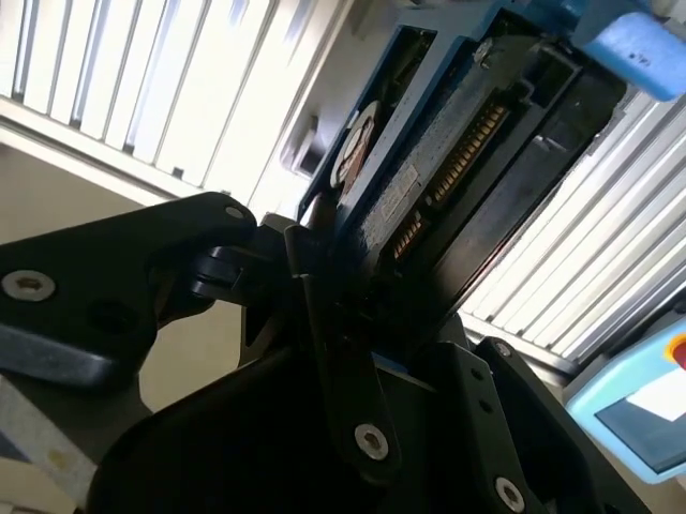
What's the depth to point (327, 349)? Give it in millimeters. 77 millimeters
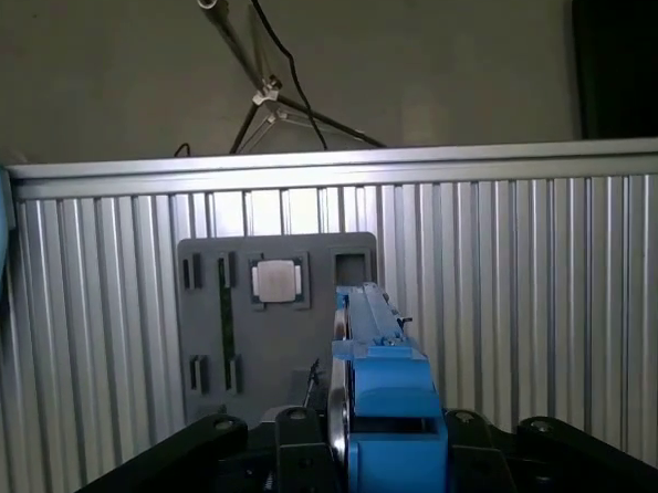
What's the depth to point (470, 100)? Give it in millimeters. 1211 millimeters
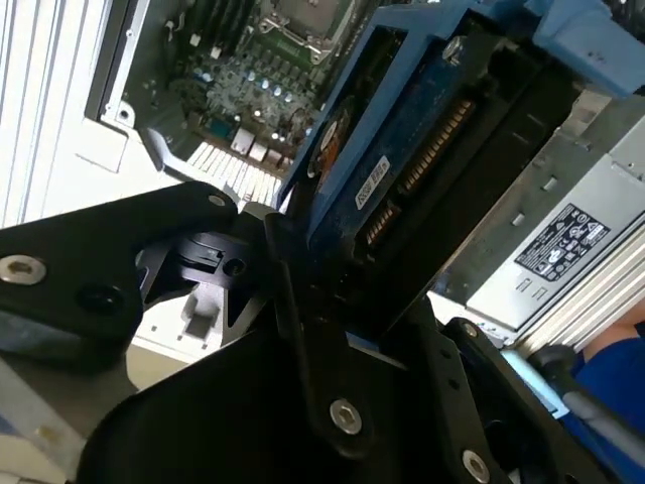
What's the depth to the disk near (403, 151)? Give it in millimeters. 96 millimeters
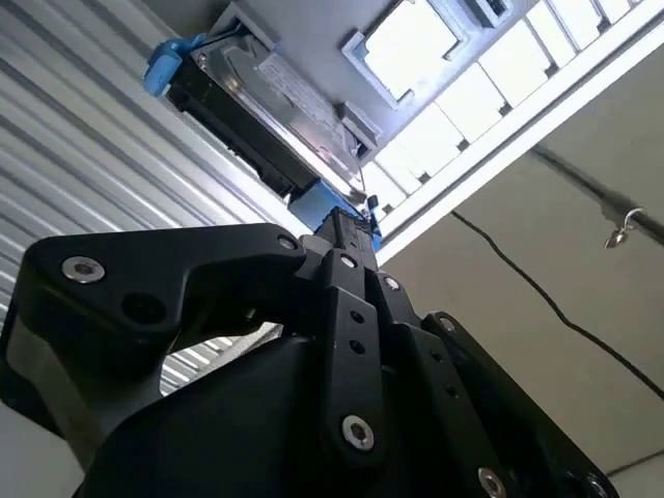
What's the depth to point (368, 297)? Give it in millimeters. 115 millimeters
